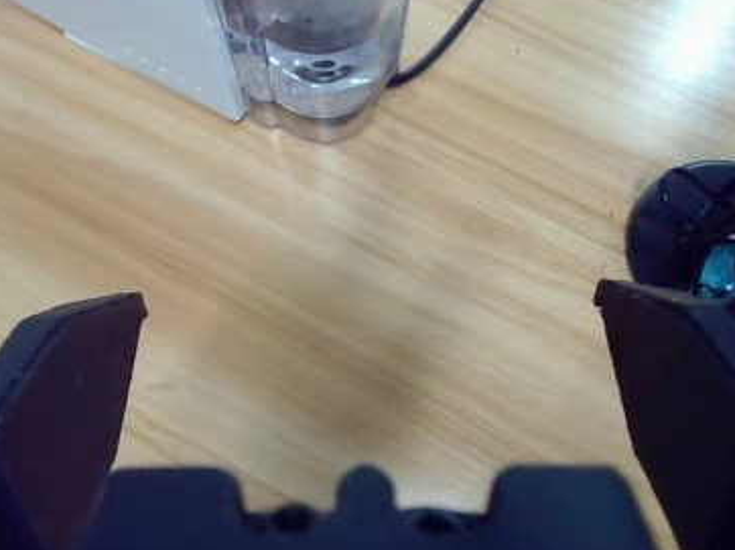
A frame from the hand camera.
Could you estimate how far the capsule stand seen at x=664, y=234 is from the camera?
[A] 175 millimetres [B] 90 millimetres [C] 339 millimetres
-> C
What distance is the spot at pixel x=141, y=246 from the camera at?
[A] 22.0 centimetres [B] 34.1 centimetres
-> B
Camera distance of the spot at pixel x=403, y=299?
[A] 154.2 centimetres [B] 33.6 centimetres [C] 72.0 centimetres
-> B
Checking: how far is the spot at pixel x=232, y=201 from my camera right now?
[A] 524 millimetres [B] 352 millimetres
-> B
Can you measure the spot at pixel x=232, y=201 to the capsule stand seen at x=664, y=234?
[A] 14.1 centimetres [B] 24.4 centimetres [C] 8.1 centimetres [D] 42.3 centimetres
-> B
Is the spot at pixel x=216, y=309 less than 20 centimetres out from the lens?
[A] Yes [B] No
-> B
